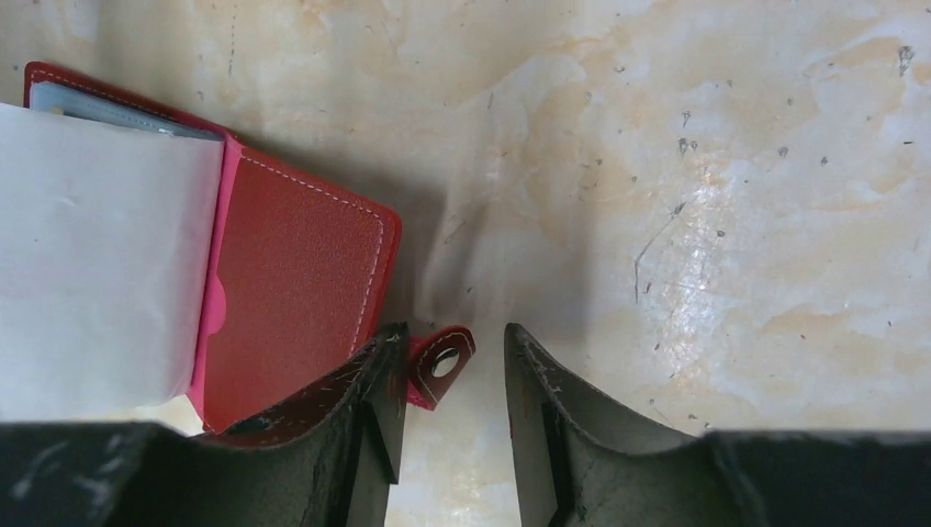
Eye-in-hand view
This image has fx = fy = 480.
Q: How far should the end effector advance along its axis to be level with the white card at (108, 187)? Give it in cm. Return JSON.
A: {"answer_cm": 2.0}
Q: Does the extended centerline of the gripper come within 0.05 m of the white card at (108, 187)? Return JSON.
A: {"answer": false}
